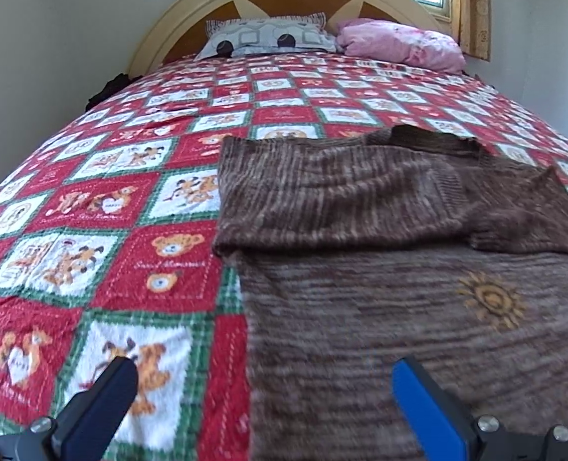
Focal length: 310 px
| estimated depth of point (x=375, y=319) | 164 mm |
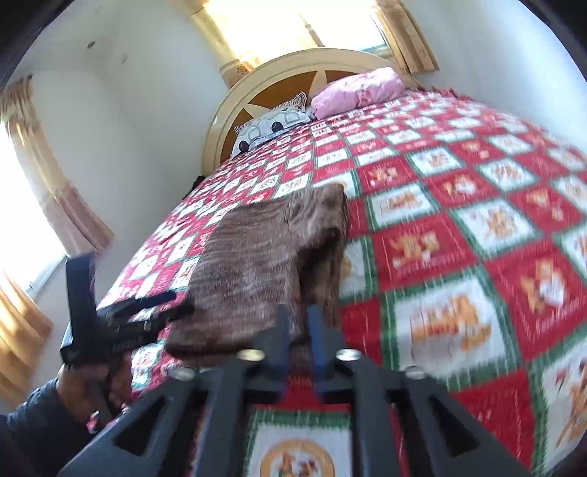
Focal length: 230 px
| estimated depth of point (x=172, y=253) | 513 mm |
